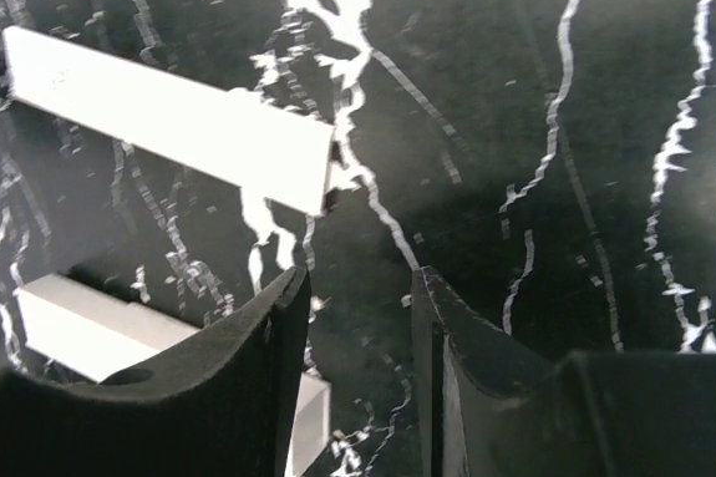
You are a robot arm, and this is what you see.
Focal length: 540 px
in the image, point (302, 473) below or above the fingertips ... below
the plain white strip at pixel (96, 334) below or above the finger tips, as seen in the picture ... below
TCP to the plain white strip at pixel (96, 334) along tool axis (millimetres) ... 20
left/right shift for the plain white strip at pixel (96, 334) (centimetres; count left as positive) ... 10.7
